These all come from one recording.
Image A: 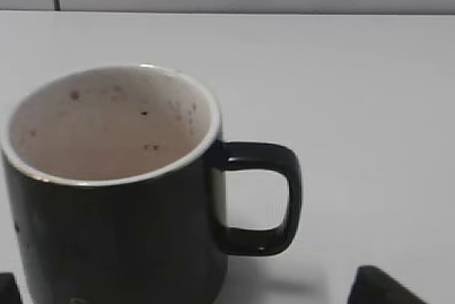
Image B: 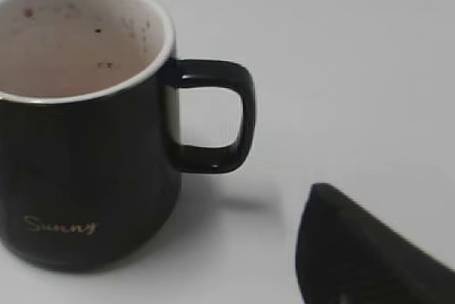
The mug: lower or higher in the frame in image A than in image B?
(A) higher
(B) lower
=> (B) lower
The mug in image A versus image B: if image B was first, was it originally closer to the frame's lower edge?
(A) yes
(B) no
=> (B) no
